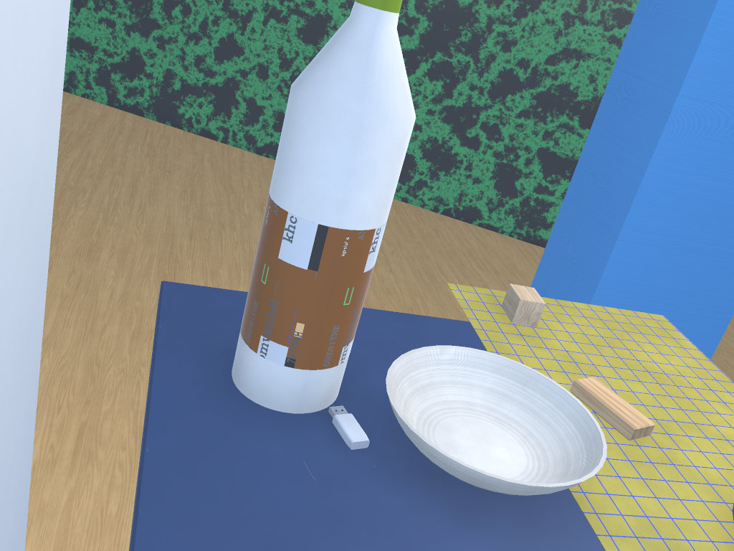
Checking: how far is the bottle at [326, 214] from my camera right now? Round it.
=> about 50 cm
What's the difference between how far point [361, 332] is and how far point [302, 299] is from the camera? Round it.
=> about 18 cm
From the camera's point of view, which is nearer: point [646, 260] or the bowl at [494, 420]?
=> the bowl at [494, 420]
